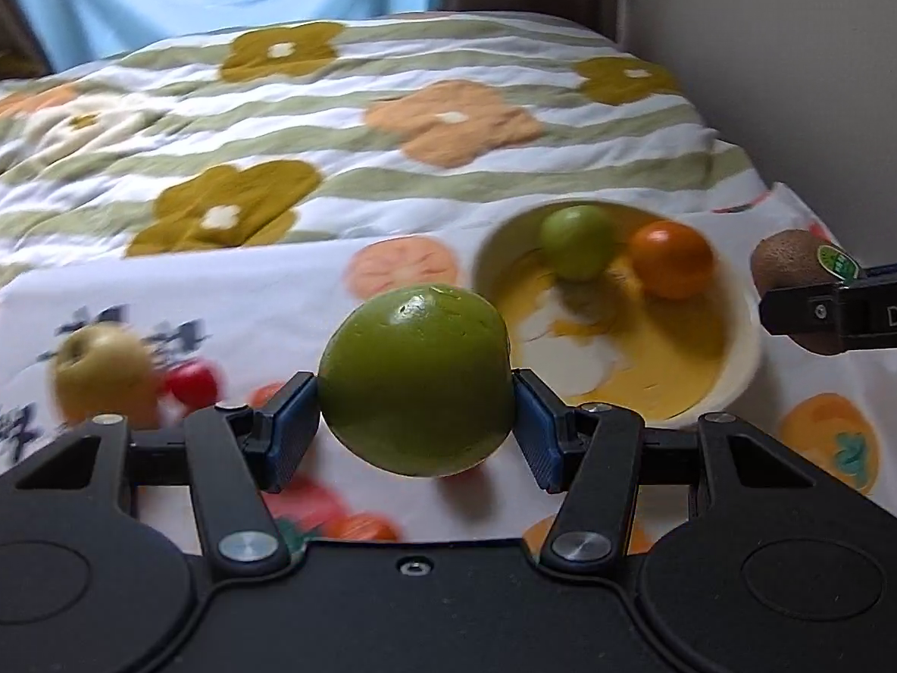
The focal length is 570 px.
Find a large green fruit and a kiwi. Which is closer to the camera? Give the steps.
Large green fruit: at (417, 377), depth ≈ 12.6 cm
Kiwi: at (796, 264), depth ≈ 18.4 cm
Depths: 12.6 < 18.4
Closer to the camera: large green fruit
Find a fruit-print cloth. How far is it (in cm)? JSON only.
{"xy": [273, 291], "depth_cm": 39.4}
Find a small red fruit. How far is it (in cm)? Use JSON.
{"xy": [191, 383], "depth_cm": 30.7}
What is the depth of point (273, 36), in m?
1.20
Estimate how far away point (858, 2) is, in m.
0.65
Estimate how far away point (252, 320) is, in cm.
37.5
